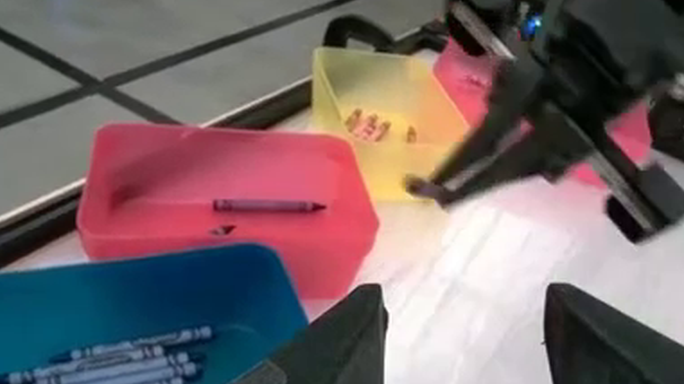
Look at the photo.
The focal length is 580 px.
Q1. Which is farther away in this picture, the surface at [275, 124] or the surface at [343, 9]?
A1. The surface at [343, 9].

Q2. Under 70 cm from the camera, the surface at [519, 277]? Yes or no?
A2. Yes.

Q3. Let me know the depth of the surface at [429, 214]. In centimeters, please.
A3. About 53.8 cm.

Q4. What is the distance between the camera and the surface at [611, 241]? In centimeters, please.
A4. About 55.3 cm.

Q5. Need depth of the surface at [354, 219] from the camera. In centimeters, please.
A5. About 45.6 cm.

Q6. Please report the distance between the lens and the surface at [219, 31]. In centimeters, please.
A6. About 247.6 cm.

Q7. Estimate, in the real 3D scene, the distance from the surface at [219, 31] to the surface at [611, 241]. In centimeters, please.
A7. About 218.4 cm.

